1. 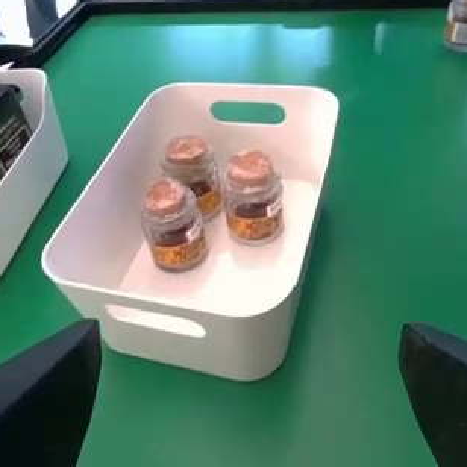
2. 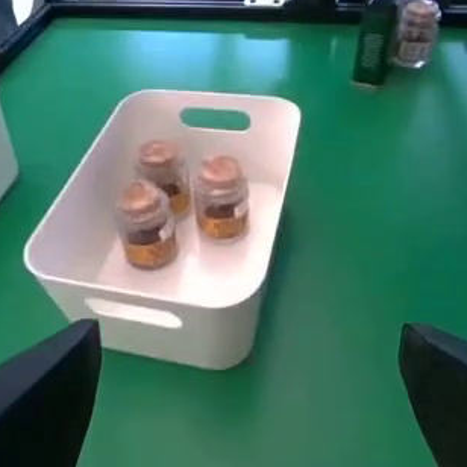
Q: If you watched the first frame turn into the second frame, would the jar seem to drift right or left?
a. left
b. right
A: a. left
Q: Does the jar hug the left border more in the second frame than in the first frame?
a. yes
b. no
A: a. yes
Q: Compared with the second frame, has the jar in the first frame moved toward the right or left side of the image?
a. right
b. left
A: a. right
